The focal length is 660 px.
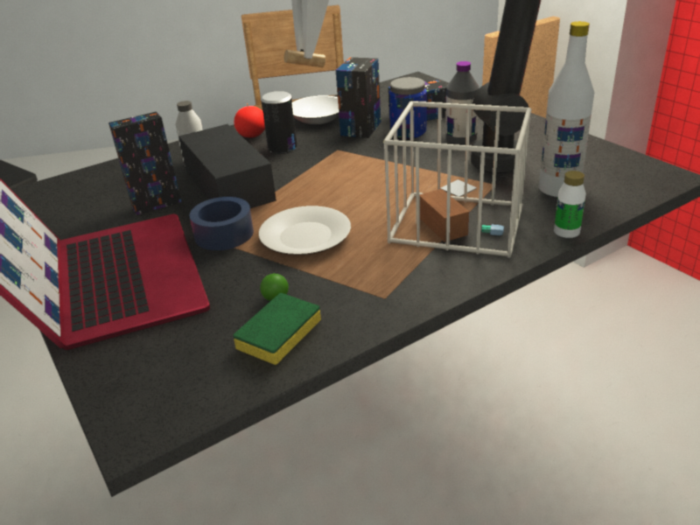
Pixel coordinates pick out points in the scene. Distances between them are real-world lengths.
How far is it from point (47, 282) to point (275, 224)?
0.38 m

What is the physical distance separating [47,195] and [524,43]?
3.236ft

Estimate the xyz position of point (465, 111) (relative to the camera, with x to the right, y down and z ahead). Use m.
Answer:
(0.244, -0.320, 1.405)

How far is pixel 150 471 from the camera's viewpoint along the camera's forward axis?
0.78 metres

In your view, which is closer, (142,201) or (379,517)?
(142,201)

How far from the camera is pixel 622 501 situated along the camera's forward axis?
171.1 centimetres

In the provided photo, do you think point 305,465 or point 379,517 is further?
point 305,465

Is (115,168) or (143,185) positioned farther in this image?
(115,168)

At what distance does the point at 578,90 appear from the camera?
3.665 feet

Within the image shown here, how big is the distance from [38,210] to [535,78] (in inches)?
67.10

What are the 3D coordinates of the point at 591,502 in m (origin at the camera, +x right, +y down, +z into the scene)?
(0.623, 0.621, 1.714)

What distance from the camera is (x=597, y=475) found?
1782 millimetres

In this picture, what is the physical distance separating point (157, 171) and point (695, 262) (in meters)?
2.03

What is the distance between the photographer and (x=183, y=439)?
79.3 centimetres

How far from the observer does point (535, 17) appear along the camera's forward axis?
1183mm

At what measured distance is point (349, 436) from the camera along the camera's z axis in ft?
6.40

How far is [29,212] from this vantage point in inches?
44.28
